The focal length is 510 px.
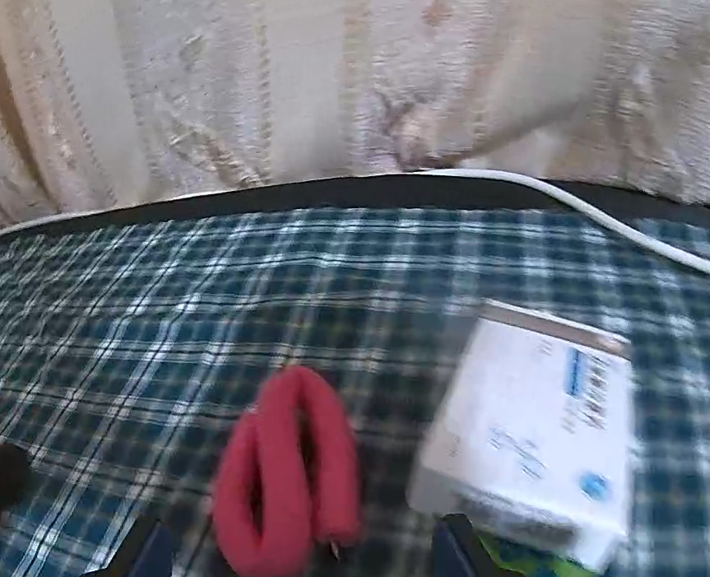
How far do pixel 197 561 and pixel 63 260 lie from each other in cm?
31.5

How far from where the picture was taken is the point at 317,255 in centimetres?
29.8

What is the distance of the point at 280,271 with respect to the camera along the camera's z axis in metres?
0.292

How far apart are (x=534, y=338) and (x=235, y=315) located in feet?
0.504

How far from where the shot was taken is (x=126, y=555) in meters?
0.080

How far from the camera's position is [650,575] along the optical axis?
12.7cm

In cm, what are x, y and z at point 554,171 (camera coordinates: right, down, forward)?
(13.6, -8.4, 32.3)

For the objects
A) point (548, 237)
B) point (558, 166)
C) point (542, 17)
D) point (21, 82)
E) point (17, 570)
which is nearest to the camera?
point (17, 570)

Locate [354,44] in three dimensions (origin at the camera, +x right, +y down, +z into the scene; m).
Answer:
(0.003, -0.157, 0.297)

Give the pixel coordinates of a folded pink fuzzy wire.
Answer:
[289, 477]

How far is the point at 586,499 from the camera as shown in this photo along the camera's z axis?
120 mm

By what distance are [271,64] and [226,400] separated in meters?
0.231

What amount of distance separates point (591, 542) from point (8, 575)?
222 mm

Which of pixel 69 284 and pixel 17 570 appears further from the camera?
pixel 69 284

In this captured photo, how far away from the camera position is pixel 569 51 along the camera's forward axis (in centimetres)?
24.0

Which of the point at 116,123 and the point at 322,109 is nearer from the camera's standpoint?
the point at 322,109

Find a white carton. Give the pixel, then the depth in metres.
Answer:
[535, 436], 0.141 metres

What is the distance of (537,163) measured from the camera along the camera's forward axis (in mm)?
325

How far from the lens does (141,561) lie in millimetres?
80
